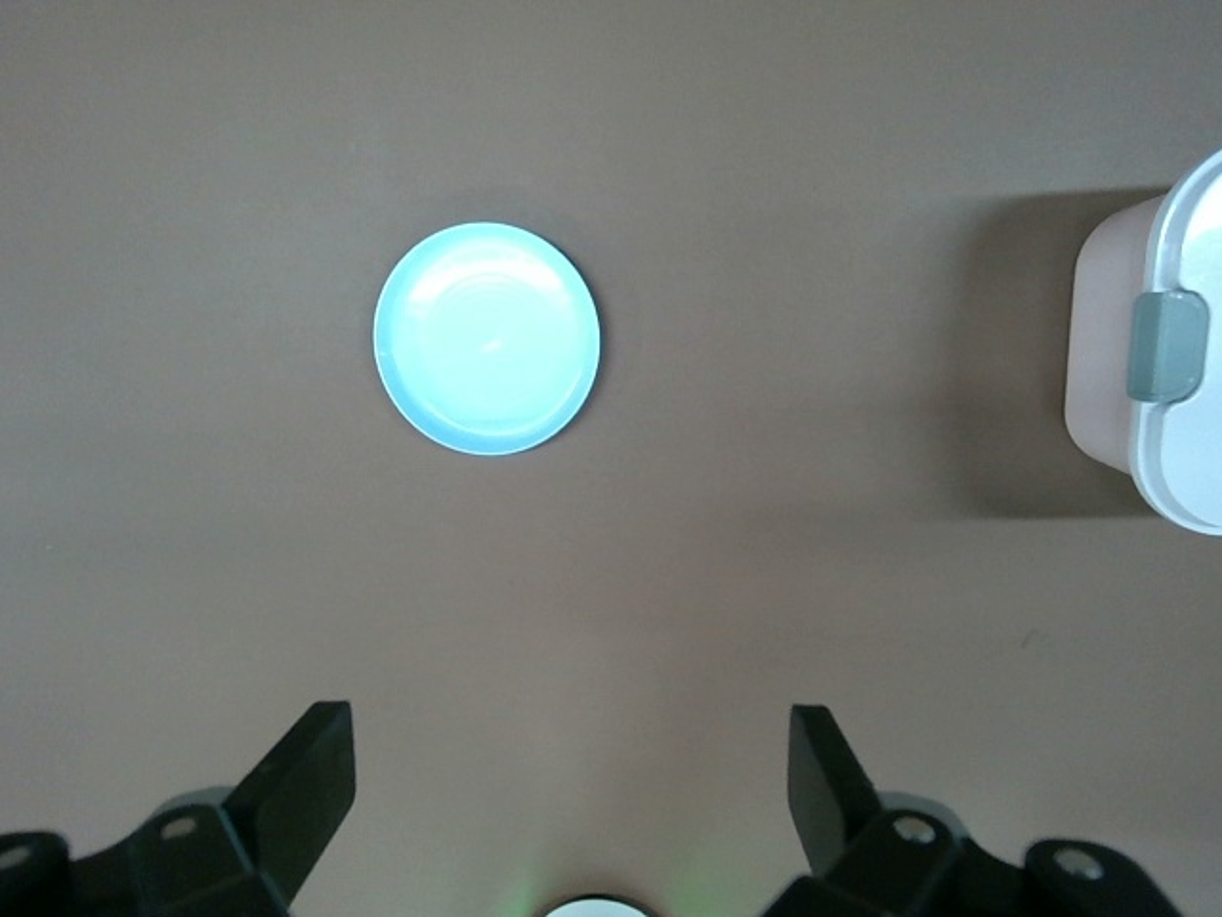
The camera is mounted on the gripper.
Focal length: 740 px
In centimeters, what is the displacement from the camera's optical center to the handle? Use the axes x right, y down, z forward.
(32.4, -6.0, 43.3)

